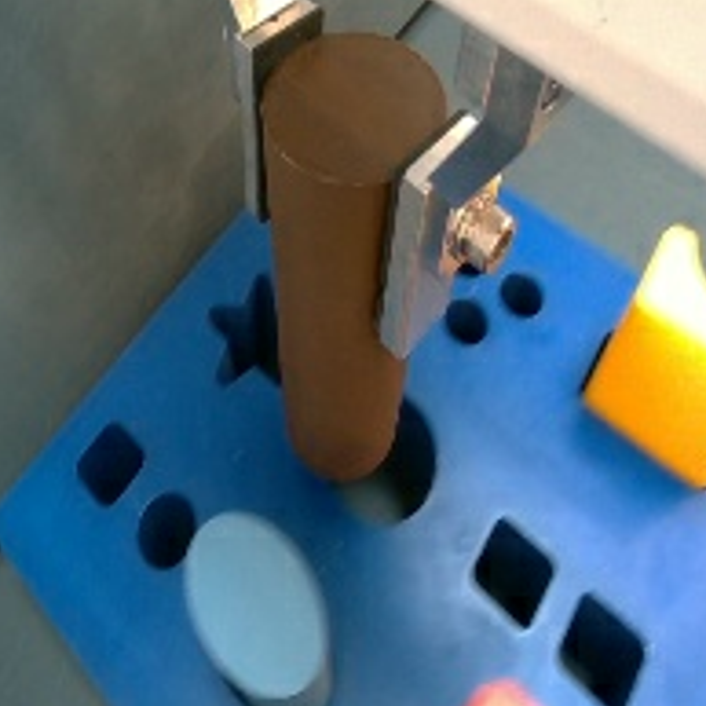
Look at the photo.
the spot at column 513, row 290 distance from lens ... 26.3 cm
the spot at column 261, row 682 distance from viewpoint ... 14.0 cm
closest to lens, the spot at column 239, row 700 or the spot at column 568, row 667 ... the spot at column 239, row 700
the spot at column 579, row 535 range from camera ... 20.8 cm
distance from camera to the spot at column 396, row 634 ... 19.3 cm
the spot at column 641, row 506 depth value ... 21.3 cm
